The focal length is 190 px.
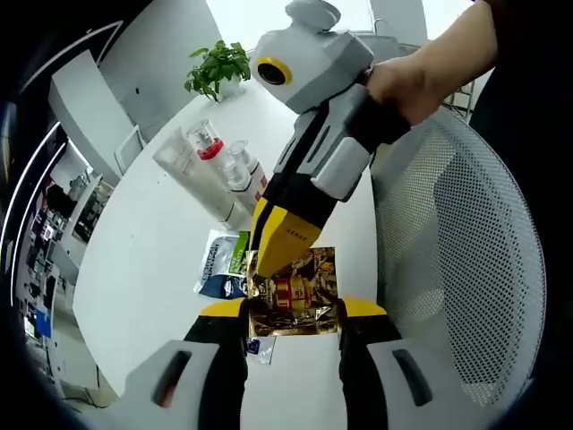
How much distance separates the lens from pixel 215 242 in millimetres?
312

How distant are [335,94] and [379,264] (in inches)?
8.54

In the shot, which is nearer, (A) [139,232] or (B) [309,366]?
(B) [309,366]

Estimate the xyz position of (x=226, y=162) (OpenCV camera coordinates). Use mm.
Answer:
(-83, -66, 227)

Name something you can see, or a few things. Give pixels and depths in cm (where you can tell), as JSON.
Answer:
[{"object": "white table", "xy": [134, 287]}, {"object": "potted plant", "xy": [218, 67], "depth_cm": 64.2}, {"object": "gold sachet", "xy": [294, 301], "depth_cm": 11.9}, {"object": "white mesh chair", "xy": [457, 260]}, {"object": "small sample packet", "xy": [260, 348], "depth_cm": 20.2}]

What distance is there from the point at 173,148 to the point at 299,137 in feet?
0.52

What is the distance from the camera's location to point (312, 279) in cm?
12.5

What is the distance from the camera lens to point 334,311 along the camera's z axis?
11.5 centimetres

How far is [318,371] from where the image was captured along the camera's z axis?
0.17 meters

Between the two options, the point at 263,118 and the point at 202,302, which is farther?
the point at 263,118

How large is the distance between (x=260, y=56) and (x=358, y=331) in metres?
0.16

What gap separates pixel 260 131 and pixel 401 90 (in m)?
0.46

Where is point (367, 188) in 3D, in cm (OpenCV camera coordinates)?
(12.8, -4.3, 29.5)

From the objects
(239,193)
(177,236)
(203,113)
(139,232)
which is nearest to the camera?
(239,193)

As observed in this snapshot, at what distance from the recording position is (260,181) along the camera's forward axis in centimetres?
28.2

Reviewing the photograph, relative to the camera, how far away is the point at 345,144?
0.290 feet

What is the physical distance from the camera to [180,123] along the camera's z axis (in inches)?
33.35

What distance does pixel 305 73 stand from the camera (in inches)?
3.62
